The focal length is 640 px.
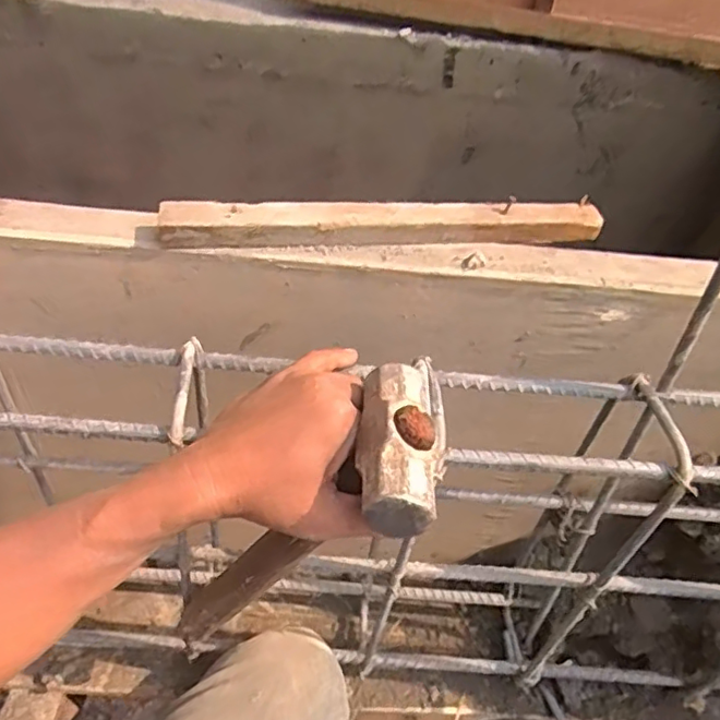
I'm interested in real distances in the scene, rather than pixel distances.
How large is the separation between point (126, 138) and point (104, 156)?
0.07 meters

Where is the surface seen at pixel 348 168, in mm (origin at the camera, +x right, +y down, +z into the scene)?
(-19, -314, 1040)

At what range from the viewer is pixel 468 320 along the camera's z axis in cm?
50.5

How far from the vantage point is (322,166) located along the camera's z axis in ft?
3.42

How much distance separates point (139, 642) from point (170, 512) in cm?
33.9

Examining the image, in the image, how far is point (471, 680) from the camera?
25.19 inches

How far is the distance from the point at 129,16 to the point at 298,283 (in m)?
0.65

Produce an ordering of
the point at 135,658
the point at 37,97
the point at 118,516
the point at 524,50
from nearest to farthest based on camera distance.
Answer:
1. the point at 118,516
2. the point at 135,658
3. the point at 524,50
4. the point at 37,97

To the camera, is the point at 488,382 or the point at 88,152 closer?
the point at 488,382

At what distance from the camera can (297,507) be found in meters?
0.35

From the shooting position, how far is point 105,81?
978 mm

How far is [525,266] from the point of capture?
19.55 inches

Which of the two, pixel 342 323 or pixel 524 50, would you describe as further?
pixel 524 50

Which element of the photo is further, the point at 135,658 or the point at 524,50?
the point at 524,50

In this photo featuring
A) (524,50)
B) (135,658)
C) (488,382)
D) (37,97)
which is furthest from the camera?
(37,97)

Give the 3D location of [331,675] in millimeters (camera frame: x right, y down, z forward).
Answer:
(-25, 268, 538)

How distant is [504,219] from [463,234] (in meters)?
0.04

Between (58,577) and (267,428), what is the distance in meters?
0.14

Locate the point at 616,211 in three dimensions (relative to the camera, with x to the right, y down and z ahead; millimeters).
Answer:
(435, -252, 1077)

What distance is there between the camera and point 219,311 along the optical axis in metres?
0.51

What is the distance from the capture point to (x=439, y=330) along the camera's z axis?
51.3 cm

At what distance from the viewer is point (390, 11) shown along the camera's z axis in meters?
0.91

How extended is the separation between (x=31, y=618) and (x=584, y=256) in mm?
459
